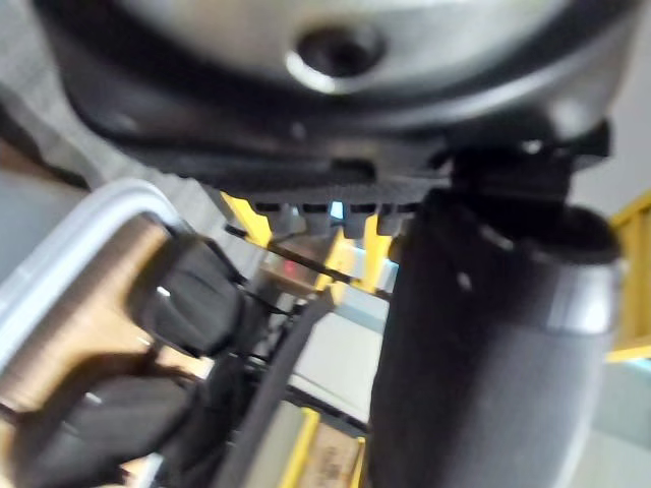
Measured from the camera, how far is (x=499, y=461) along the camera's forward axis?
0.051m

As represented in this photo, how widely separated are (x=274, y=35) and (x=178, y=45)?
0.048 feet

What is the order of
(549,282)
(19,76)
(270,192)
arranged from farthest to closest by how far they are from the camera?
(19,76) → (270,192) → (549,282)

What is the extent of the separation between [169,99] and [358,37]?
0.031m

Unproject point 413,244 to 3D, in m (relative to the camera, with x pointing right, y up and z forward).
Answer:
(0.015, 0.003, 0.061)

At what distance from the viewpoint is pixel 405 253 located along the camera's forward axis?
63 mm

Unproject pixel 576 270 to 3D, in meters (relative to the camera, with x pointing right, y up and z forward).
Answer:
(0.034, -0.002, 0.043)

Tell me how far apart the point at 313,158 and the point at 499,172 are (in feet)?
0.107

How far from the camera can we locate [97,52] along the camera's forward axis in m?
0.044

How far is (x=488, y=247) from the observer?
0.048 meters

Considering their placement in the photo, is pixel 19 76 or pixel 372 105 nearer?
pixel 372 105

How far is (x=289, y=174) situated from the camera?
0.061 m

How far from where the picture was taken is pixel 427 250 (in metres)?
0.057

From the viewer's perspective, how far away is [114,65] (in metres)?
0.045

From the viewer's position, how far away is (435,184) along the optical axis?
6.5 cm

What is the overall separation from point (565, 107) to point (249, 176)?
0.187ft

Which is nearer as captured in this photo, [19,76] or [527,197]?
[527,197]

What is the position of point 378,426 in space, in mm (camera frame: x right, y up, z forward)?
(9, -36, 66)

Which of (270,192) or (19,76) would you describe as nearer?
(270,192)

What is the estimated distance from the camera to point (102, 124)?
52 millimetres

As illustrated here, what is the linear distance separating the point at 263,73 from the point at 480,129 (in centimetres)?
3.6

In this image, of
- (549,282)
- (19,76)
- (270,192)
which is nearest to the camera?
(549,282)
